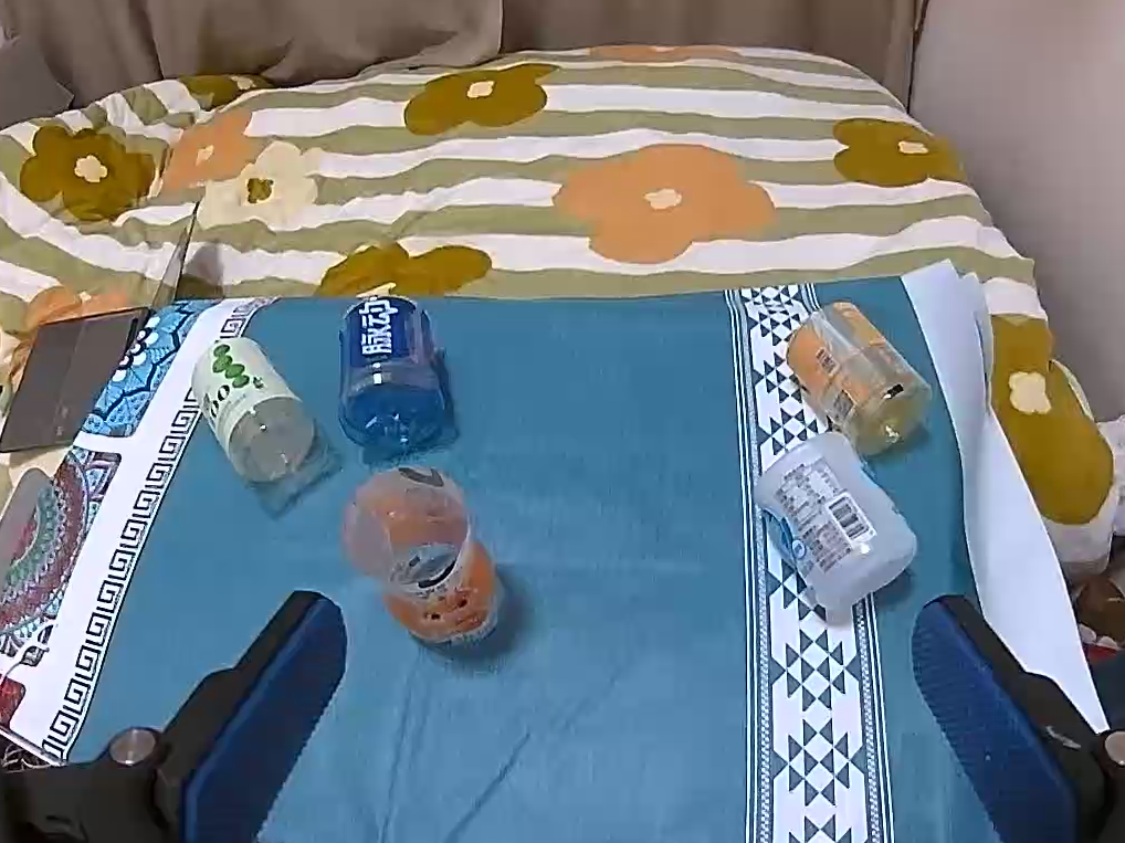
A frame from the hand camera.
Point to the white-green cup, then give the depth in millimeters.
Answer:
(258, 408), 360 mm
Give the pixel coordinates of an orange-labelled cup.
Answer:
(426, 557)
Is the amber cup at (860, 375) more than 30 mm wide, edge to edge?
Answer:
Yep.
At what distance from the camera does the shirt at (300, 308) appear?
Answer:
Not in the image.
